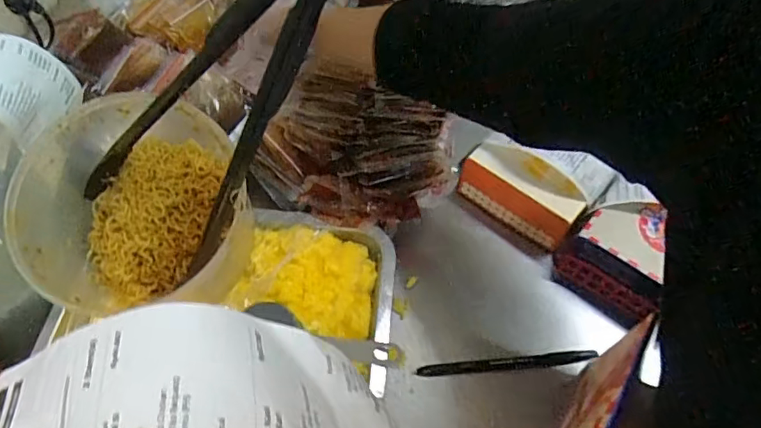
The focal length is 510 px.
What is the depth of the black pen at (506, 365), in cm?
43.1
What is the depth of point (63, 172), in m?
0.361
